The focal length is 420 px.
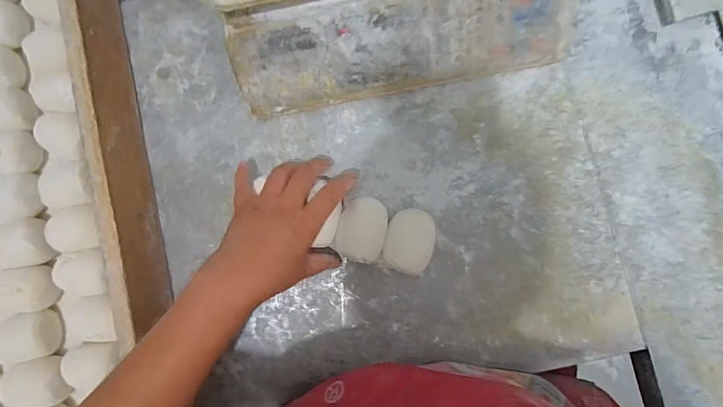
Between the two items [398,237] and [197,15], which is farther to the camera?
[197,15]

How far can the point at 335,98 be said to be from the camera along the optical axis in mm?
441

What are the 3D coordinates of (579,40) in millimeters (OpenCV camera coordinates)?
(228, -171, 439)

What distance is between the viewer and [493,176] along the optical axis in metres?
0.442

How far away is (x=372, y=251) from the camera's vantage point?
1.351 feet

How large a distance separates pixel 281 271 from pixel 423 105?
0.752ft

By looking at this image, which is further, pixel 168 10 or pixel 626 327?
pixel 168 10

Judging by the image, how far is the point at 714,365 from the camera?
1.354 ft

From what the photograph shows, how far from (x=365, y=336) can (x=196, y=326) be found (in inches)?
7.16

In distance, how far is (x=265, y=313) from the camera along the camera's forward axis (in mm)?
454

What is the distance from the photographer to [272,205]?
14.96 inches

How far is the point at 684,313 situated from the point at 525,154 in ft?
0.726

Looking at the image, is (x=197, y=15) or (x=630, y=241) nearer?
(x=630, y=241)

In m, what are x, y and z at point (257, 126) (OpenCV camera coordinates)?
(-0.115, -0.084, 0.462)

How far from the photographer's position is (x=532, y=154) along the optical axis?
1.436 ft

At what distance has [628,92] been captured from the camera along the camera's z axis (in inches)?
16.97

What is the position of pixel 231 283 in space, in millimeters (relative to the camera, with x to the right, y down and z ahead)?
(-105, 65, 340)

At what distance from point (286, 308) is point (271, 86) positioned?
9.23 inches

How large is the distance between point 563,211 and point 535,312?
107 millimetres

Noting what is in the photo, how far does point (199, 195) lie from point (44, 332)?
0.216 metres

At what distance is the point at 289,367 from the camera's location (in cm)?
45.8
